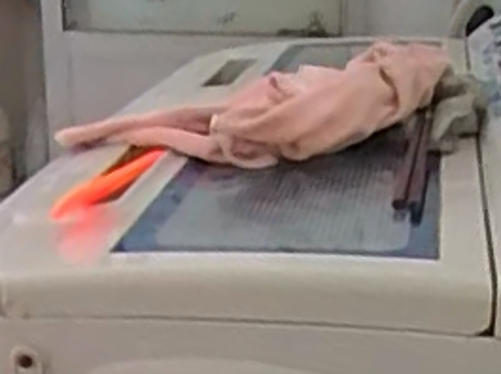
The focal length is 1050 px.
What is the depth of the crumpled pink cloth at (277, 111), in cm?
80.5
